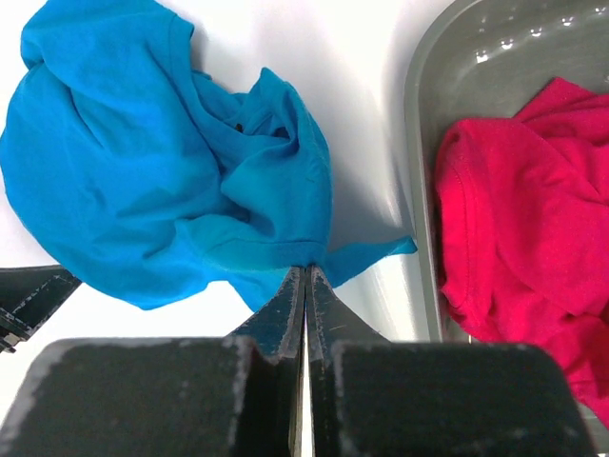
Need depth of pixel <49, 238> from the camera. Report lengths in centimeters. Approx. 34.8 cm.
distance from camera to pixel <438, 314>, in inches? Approx. 9.4 in.
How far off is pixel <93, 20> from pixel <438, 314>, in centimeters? Approx. 32.3 cm.
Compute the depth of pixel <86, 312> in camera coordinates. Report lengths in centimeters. Approx. 42.3 cm.
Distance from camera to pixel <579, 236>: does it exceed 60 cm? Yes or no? No.
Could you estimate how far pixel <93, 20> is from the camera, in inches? Approx. 10.8 in.
